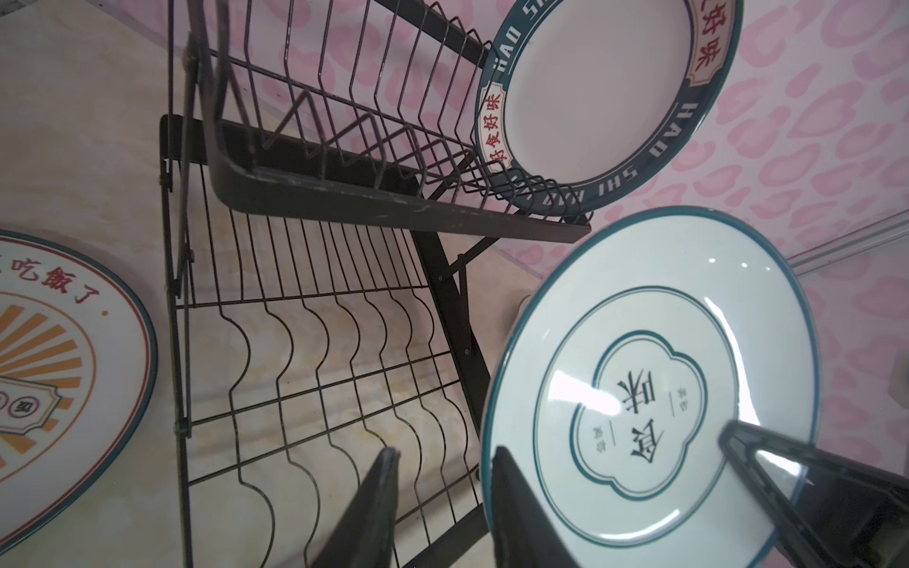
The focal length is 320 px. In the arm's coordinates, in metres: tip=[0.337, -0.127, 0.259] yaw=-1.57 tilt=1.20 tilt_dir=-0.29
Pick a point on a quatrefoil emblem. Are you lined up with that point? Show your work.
Quatrefoil emblem: at (649, 394)
Spot straight below the gripper: (260, 506)
Error right in the picture ≈ 0.119 m
Error up in the picture ≈ 0.038 m
Picture right, in the arm's axes = (cos(yaw), sin(yaw)) = (cos(-1.57), sin(-1.57)) = (0.001, -1.000)
Picture up, in the arm's axes = (-sin(yaw), cos(yaw)) = (1.000, 0.001)
Move = error right × picture right + error up × picture up = 0.119 × (0.001, -1.000) + 0.038 × (1.000, 0.001) = (0.038, -0.119) m
New position = tip + move = (0.337, -0.127) + (0.038, -0.119) = (0.375, -0.246) m
Distance to move = √(0.038² + (-0.119)²) = 0.125 m
Lined up (within 0.02 m)? 0.125 ≥ 0.02, so no
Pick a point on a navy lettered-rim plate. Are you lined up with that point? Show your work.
Navy lettered-rim plate: at (604, 98)
Spot straight below the gripper: (260, 506)
Error right in the picture ≈ 0.103 m
Error up in the picture ≈ 0.232 m
Picture right, in the arm's axes = (cos(yaw), sin(yaw)) = (cos(-1.57), sin(-1.57)) = (0.001, -1.000)
Picture up, in the arm's axes = (-sin(yaw), cos(yaw)) = (1.000, 0.001)
Move = error right × picture right + error up × picture up = 0.103 × (0.001, -1.000) + 0.232 × (1.000, 0.001) = (0.232, -0.103) m
New position = tip + move = (0.337, -0.127) + (0.232, -0.103) = (0.569, -0.230) m
Distance to move = √(0.232² + (-0.103)²) = 0.254 m
Lined up (within 0.02 m)? 0.254 ≥ 0.02, so no
